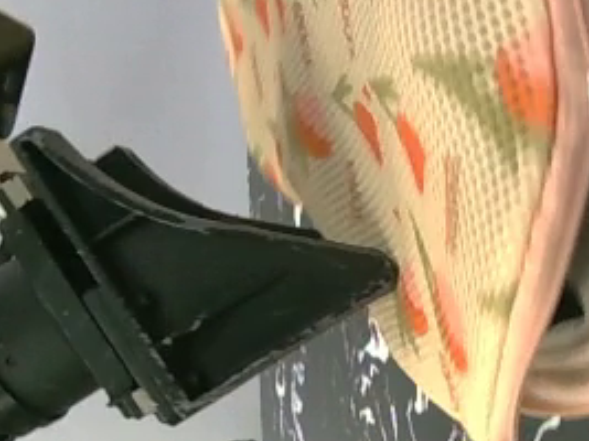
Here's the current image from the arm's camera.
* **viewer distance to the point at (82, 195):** 0.255m
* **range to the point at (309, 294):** 0.267m
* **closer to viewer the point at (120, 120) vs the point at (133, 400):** the point at (133, 400)
